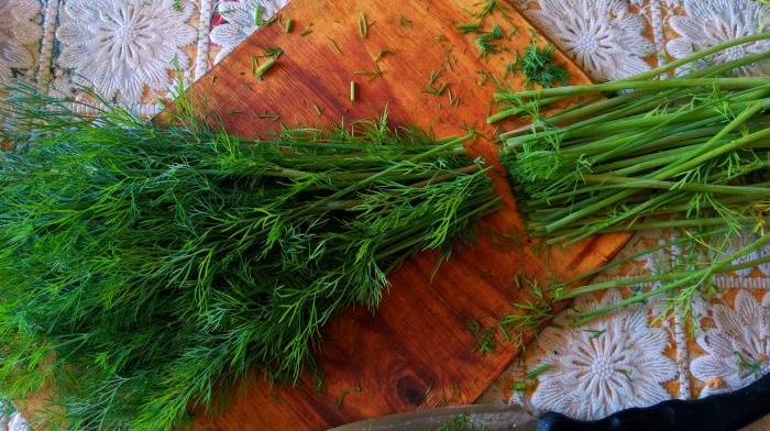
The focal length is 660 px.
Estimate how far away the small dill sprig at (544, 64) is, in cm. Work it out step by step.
Edges: (511, 68), (566, 68)
True size ≈ 3.0 cm
Size in the image = 566 − 511 = 55 px
Distance from the camera = focal length × true size / size in the image = 660 × 3.0 / 55 = 36.0 cm
